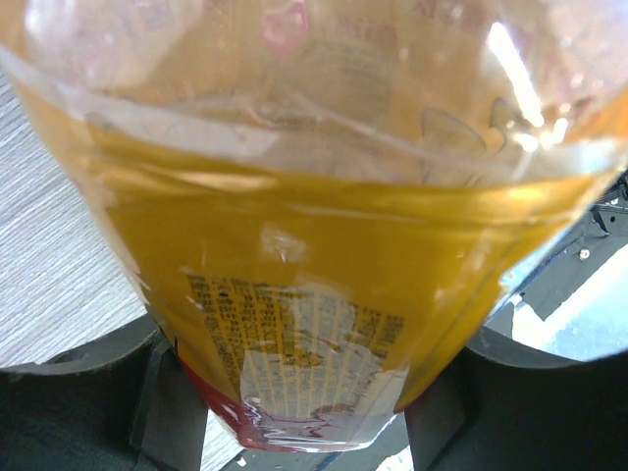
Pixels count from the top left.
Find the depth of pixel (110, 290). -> Relative to the camera, pixel (110, 290) sits at a depth of 246mm.
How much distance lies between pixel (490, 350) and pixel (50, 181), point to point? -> The real-world distance between pixel (490, 350) and pixel (50, 181) is approximately 250mm.
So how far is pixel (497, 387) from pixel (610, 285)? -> The actual distance between pixel (497, 387) and pixel (610, 285) is close to 415mm.
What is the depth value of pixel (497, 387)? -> Pixel (497, 387) lies at roughly 61mm from the camera.
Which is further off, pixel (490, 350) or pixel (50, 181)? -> When pixel (490, 350) and pixel (50, 181) are compared by camera distance, the farther is pixel (50, 181).
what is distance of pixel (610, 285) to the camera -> The distance from the camera to pixel (610, 285) is 379mm.
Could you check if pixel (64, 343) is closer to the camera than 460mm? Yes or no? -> Yes.
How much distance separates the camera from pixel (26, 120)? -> The distance between the camera and pixel (26, 120) comes out to 218mm.
